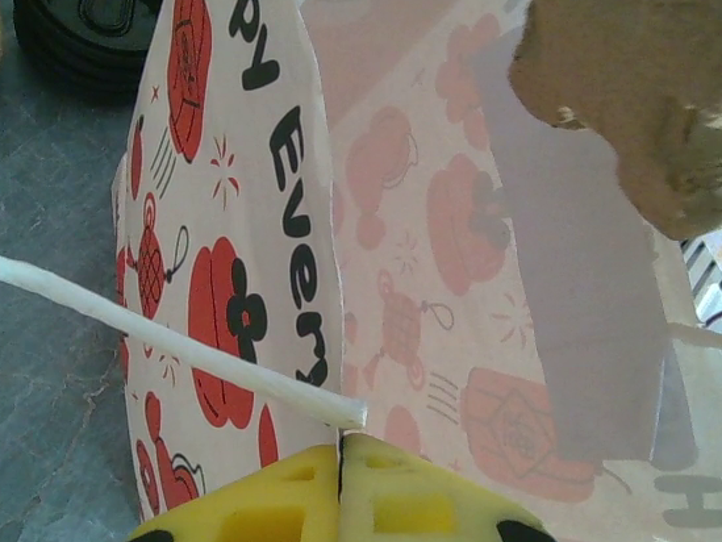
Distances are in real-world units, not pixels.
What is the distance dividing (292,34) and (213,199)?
5.1 cm

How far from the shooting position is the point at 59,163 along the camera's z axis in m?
0.310

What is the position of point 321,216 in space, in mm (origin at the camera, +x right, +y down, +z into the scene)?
(-7, -10, 94)

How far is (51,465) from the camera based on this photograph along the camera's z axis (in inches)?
10.63

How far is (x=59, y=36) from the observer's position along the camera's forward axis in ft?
0.888

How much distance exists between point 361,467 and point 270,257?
0.163 feet

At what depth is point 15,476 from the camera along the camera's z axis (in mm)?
260

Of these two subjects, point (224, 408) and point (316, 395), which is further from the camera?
point (224, 408)

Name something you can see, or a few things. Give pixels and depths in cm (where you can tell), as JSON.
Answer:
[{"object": "takeout coffee", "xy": [86, 15], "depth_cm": 29.0}, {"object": "white handle", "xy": [126, 330]}, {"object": "table", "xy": [5, 353], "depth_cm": 27.2}, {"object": "red bag", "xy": [230, 286], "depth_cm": 12.7}]

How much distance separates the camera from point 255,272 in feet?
0.378

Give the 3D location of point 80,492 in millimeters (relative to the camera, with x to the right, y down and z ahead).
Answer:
(-153, 121, 274)

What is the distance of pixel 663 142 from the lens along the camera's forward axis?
0.092m

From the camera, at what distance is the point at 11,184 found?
29.3 centimetres

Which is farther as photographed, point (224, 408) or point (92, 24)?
point (92, 24)

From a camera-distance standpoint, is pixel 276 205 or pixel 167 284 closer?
pixel 276 205

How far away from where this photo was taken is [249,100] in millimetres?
116

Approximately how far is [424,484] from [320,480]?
1.5 cm

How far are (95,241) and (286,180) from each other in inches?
9.96
